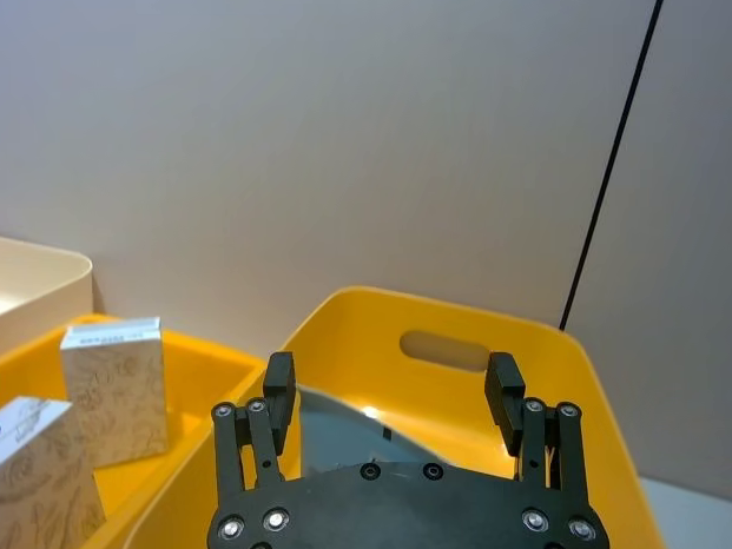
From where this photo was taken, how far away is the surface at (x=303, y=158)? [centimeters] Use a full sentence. Relative to the camera, the surface at (x=303, y=158) sits at a depth of 38.6 centimeters.
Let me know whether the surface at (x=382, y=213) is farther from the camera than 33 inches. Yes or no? no
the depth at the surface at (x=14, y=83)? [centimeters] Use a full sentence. From where the picture was taken, the surface at (x=14, y=83) is about 43.9 centimeters away.
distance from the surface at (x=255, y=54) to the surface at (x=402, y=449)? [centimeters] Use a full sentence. The surface at (x=255, y=54) and the surface at (x=402, y=449) sit about 33.2 centimeters from each other.
